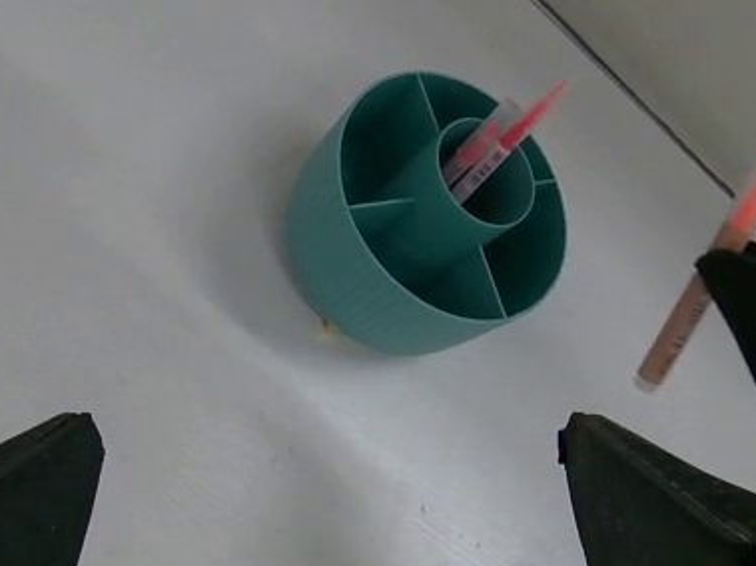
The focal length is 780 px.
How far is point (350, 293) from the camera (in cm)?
41.5
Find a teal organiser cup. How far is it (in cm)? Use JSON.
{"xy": [415, 270], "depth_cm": 44.4}
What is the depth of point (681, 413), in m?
0.589
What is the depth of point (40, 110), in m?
0.425
